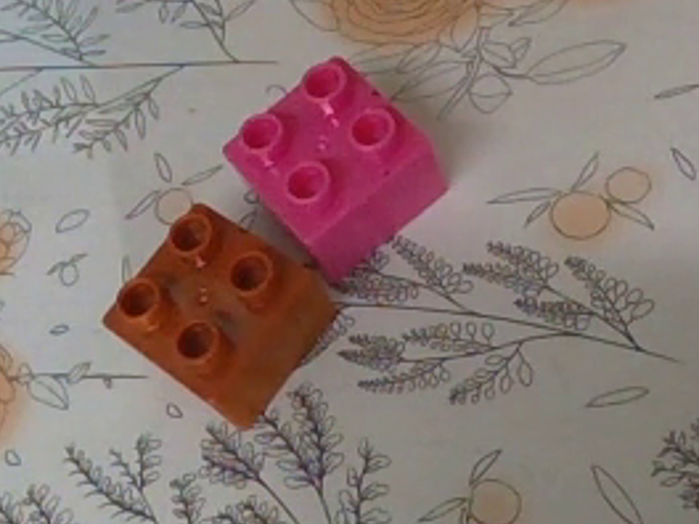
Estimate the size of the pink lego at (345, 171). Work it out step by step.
Actual span ~ 3.6 cm
Edges: (284, 97), (395, 231)
Span in the image = sqrt((395 - 284)**2 + (231 - 97)**2) = 174 px
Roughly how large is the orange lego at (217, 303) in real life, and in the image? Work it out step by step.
Actual span ~ 3.6 cm
Edges: (154, 255), (297, 364)
Span in the image = sqrt((297 - 154)**2 + (364 - 255)**2) = 180 px
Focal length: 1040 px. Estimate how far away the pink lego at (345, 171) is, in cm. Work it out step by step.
Depth = focal length * actual span / span in the image = 1040 * 3.6 / 174 = 21.5 cm
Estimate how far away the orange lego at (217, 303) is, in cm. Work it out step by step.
Depth = focal length * actual span / span in the image = 1040 * 3.6 / 180 = 20.8 cm
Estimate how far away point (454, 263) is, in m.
0.209
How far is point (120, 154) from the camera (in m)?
0.244
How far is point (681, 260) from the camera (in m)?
0.196
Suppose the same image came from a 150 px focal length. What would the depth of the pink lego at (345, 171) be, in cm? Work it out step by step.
Depth = focal length * actual span / span in the image = 150 * 3.6 / 174 = 3.1 cm
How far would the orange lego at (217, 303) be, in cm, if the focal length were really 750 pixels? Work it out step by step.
Depth = focal length * actual span / span in the image = 750 * 3.6 / 180 = 15.0 cm
